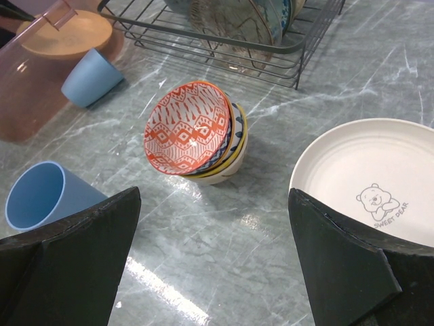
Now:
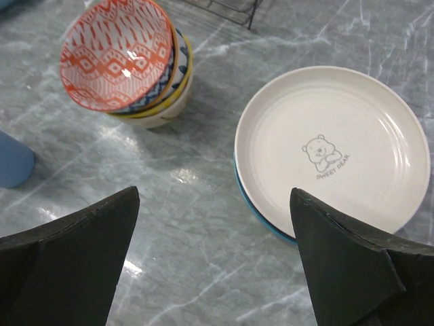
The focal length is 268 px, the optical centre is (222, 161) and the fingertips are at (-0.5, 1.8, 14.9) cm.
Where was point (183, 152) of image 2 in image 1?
[242, 204]
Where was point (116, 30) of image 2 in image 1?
[184, 108]
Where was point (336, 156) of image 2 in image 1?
[394, 204]
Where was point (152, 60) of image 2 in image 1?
[213, 128]
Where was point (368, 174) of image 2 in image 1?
[432, 222]
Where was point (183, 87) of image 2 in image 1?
[240, 148]
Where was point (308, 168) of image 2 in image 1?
[364, 217]
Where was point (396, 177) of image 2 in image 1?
out of view
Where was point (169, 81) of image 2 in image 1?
[228, 145]
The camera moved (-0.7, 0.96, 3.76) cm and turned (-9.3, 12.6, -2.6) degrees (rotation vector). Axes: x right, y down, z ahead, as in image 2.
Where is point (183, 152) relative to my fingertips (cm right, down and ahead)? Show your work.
Same point in image 1: (242, 204)
Lens distortion: small
With the camera's turn undone = (242, 204) rotated by (9.3, -12.6, 2.6) degrees = (182, 160)
Shift in y = 160 - 152 = 8 px, too small to triangulate
Depth ~ 33.8 cm
Right of the camera = (x - centre x) * depth / focal length = (183 - 222) * 33.8 / 268 = -4.9 cm
Down from the camera = (y - centre y) * depth / focal length = (152 - 161) * 33.8 / 268 = -1.1 cm
From the fingertips = (right, down, depth) - fingertips = (-4.9, -1.1, 33.8) - (-0.5, 1.8, 14.9) = (-4.4, -2.9, 18.9) cm
Between the fingers? no
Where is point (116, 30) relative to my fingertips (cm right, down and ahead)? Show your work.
Same point in image 1: (184, 108)
Lens distortion: small
With the camera's turn undone = (184, 108) rotated by (9.3, -12.6, 2.6) degrees = (121, 53)
Shift in y = 53 - 30 = 23 px
Pixels from centre = 53 - 161 = -108 px
Depth = (focal length * move down - pixels from centre * move ahead) / shift = (268 * 0.96 - (-108) * 3.76) / 23 = (257.28 - (-406.08)) / 23 = 663.36 / 23 = 28.8 cm
Right of the camera ~ -11.5 cm
Down from the camera ~ -14.2 cm
From the fingertips = (right, down, depth) - fingertips = (-11.5, -14.2, 28.8) - (-0.5, 1.8, 14.9) = (-11.0, -16.0, 13.9) cm
Between the fingers? no
